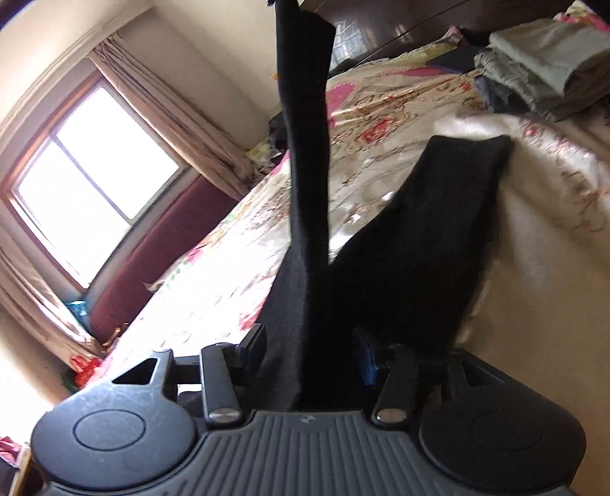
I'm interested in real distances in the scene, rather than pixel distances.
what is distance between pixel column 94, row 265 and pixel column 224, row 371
251 centimetres
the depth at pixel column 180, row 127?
183 centimetres
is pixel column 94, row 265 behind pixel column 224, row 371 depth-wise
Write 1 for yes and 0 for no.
1
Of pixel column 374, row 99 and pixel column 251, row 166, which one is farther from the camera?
Pixel column 251, row 166
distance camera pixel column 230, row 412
6 centimetres
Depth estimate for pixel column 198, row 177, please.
199 centimetres
